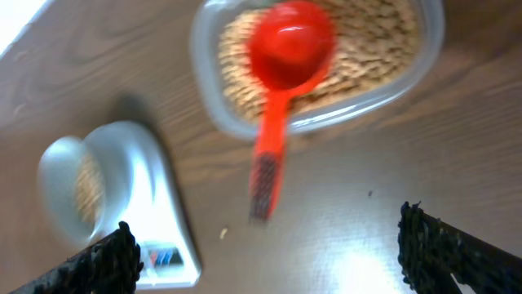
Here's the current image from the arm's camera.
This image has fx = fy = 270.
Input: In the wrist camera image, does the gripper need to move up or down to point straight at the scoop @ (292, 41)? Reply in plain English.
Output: As shown by the wrist cam, the gripper reaches the scoop @ (292, 41) in aim by moving up.
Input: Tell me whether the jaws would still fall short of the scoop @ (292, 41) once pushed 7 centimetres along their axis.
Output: Yep
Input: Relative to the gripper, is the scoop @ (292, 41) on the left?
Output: Nope
